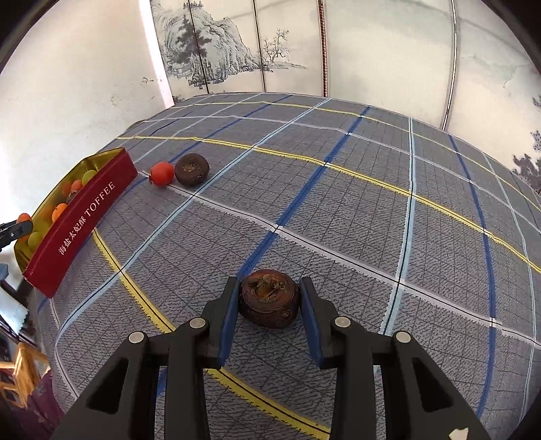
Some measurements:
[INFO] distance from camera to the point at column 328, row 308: 3.5 in
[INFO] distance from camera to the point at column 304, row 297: 4.0 in
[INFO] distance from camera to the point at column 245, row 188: 8.2 in
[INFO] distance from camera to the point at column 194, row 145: 11.9 in
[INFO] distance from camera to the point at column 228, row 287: 4.2 in
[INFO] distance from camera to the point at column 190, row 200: 8.1 in
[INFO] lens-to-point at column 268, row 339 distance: 4.4 in
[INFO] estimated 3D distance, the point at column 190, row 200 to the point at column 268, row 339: 6.2 in
